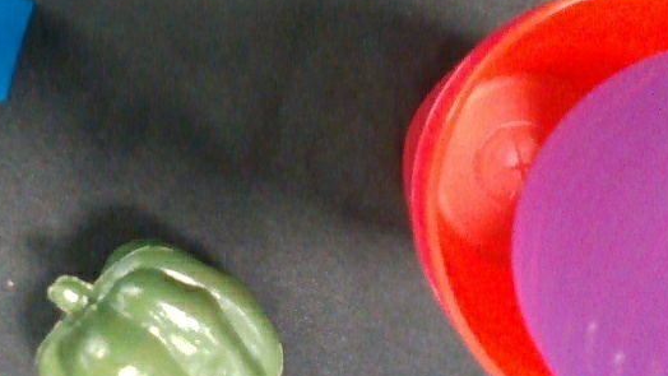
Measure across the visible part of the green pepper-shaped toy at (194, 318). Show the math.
Real size ≈ 5.2 cm
Edge pixels: (64, 318), (267, 318)
Size in pixels = 267 − 64 = 203 px
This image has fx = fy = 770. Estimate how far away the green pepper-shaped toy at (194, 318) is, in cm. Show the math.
Distance from the camera = focal length × real size ÷ size in pixels = 770 × 5.2 ÷ 203 = 19.7 cm
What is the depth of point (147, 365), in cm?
18.4
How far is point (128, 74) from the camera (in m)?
0.228
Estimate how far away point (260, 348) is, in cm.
20.3
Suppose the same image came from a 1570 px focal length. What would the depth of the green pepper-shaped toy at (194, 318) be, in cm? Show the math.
Distance from the camera = focal length × real size ÷ size in pixels = 1570 × 5.2 ÷ 203 = 40.2 cm
